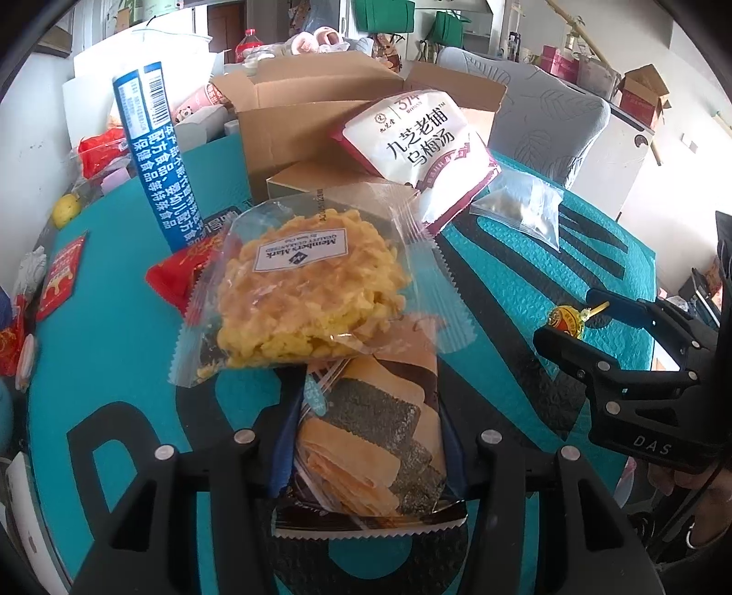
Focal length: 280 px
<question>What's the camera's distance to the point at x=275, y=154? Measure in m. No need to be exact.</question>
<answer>0.19 m.</answer>
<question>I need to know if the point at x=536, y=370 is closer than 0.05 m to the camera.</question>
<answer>no</answer>
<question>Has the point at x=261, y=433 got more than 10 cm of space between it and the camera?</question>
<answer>no</answer>
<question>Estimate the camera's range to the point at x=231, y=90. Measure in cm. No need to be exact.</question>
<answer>Roughly 17 cm from the viewpoint.</answer>
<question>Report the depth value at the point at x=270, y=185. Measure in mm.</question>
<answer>Estimated at 179 mm.</answer>
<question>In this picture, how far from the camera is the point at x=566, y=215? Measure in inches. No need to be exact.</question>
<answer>Roughly 10 in from the viewpoint.</answer>
